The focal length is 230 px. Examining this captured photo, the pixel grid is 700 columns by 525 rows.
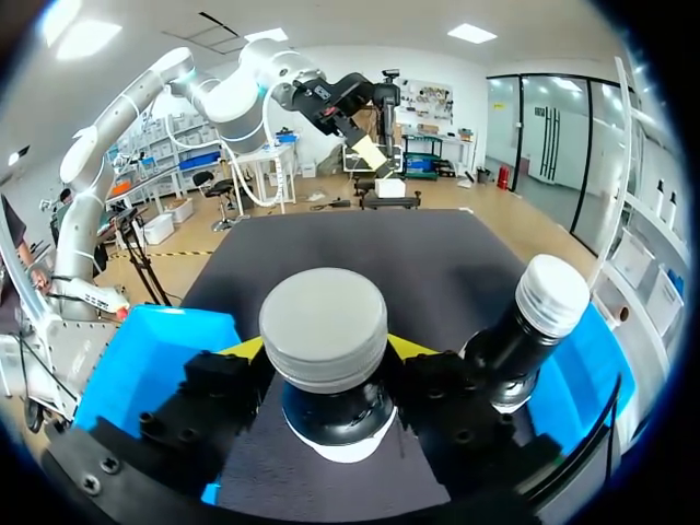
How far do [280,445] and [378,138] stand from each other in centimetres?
259.7

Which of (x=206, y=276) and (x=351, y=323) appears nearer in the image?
(x=351, y=323)

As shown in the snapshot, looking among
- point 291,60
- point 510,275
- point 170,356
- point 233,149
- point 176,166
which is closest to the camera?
point 170,356

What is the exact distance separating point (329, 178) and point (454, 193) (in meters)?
1.957

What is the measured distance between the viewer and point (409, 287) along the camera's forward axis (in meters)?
0.360

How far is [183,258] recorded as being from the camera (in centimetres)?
183.1

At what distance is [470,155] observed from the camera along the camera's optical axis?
146.18 inches

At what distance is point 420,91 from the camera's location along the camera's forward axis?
324.6 centimetres

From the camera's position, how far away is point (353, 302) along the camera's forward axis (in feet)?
0.269

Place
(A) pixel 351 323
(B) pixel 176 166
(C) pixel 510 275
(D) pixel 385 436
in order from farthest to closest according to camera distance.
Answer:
(B) pixel 176 166, (C) pixel 510 275, (D) pixel 385 436, (A) pixel 351 323

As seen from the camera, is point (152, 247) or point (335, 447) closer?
point (335, 447)

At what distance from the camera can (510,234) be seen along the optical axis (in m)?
2.002

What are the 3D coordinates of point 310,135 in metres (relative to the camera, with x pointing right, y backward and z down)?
(-0.471, -3.638, -2.111)

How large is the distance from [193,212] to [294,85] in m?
3.194

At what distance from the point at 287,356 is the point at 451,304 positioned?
32.0 centimetres

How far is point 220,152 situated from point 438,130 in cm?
400.6

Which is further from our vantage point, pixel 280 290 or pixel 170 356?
pixel 170 356

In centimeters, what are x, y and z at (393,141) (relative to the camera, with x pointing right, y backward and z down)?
(58.4, -215.4, -119.0)

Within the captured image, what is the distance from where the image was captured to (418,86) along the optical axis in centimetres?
320.0

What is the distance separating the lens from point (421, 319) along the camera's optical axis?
0.991 ft

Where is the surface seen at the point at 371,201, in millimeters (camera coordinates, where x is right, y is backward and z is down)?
(354, -2339, -560)

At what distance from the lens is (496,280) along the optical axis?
0.354 metres

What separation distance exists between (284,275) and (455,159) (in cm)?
467.1
